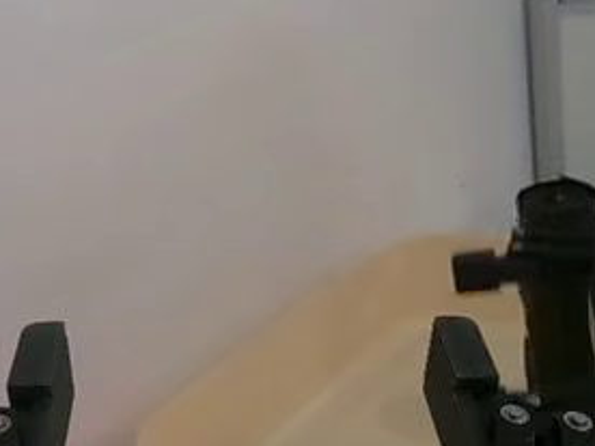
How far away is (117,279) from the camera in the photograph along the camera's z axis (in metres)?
0.53

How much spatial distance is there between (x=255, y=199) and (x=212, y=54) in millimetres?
111

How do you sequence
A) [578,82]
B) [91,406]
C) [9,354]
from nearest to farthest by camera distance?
[9,354]
[91,406]
[578,82]

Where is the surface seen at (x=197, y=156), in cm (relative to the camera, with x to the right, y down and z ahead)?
(-6.9, -4.5, 58.1)

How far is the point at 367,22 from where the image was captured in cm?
72.6

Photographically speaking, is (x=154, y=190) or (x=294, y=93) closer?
(x=154, y=190)

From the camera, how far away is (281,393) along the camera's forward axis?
23.57 inches

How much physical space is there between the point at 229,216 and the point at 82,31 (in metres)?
0.17

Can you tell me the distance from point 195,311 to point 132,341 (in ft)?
0.19

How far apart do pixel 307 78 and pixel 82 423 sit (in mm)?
314

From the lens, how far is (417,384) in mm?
637

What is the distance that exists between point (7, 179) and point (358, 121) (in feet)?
1.13

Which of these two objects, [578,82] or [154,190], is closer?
[154,190]

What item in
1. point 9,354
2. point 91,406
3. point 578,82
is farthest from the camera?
point 578,82

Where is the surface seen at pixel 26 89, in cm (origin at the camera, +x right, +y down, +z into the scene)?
(-15.1, -7.5, 47.0)

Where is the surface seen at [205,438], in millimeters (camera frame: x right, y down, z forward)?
(-59, 138, 536)

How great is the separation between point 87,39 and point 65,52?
0.060ft

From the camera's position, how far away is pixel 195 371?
595 millimetres

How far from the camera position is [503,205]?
0.97 m

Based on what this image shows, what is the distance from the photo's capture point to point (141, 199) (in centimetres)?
54.5

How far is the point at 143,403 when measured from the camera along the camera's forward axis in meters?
0.56

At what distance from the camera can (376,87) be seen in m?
0.75

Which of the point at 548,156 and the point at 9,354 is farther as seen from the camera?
the point at 548,156
